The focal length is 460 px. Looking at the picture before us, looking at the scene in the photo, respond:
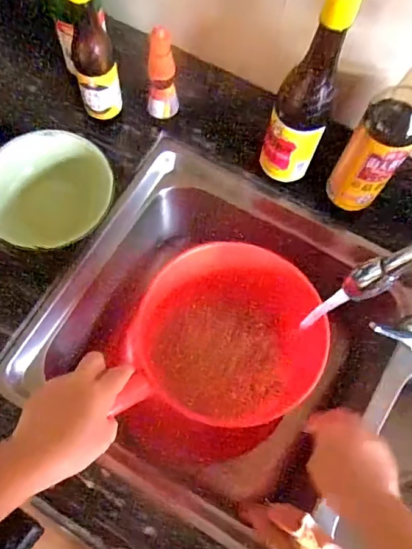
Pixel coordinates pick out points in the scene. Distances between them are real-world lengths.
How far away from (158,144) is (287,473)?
0.482 meters

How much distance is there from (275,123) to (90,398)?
1.245 ft

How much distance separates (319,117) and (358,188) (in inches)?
3.85

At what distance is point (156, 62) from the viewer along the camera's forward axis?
599 millimetres

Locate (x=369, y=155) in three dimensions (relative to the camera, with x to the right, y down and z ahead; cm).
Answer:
(17.7, -12.8, 53.7)

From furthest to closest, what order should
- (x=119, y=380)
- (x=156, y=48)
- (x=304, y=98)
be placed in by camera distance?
1. (x=156, y=48)
2. (x=304, y=98)
3. (x=119, y=380)

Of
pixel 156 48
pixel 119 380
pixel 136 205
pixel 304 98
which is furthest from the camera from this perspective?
pixel 136 205

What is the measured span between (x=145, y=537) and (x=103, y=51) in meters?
0.584

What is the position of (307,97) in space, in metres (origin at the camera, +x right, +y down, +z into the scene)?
(0.107, -0.189, 0.527)

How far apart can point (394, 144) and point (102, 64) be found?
1.178 ft

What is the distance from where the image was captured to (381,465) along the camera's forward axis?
470 mm

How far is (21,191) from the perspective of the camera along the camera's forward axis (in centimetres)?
59.2

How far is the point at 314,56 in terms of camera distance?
496mm

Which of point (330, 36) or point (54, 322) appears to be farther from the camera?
point (54, 322)

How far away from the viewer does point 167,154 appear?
68.7 cm

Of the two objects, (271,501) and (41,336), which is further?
(41,336)

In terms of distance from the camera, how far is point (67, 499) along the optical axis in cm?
48.9

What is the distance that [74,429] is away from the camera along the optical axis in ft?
1.289

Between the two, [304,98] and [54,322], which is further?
[54,322]

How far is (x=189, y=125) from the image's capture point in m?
0.688

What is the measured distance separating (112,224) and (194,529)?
0.411 meters

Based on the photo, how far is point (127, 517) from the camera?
49.6 cm

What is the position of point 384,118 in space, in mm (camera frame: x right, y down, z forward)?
(181, -157, 508)
